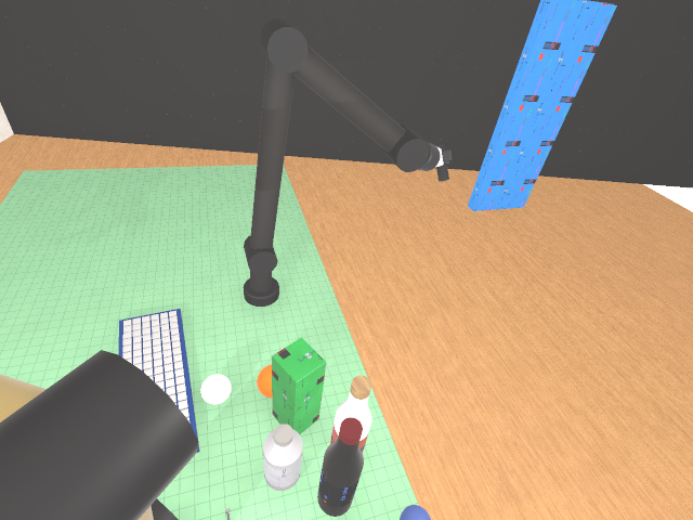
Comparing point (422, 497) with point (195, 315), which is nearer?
point (195, 315)

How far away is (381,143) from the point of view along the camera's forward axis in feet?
2.429

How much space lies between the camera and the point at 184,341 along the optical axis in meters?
0.853

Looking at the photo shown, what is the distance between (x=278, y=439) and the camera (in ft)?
1.923

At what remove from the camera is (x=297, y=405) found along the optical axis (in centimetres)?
65.5

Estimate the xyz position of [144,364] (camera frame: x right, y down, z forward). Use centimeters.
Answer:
(-41.6, 21.5, 79.3)

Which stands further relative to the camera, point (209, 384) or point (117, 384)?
point (209, 384)

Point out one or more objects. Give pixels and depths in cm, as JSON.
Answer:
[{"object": "bottle", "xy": [283, 457], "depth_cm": 59.5}, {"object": "ball", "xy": [216, 389], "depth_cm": 73.0}, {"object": "box", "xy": [297, 385], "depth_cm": 61.4}]

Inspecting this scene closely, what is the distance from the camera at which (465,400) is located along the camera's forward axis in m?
1.892

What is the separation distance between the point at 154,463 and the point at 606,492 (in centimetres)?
202.5

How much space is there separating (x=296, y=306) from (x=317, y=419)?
315 millimetres

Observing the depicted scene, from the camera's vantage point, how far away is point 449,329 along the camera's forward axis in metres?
2.249

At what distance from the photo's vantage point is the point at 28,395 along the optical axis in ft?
0.886

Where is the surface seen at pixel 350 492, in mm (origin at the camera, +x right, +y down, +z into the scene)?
(6, 351, 582)

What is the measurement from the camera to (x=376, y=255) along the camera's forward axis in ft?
8.963

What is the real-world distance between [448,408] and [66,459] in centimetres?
185.1

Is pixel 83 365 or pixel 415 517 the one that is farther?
pixel 415 517

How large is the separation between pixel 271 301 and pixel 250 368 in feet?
0.637
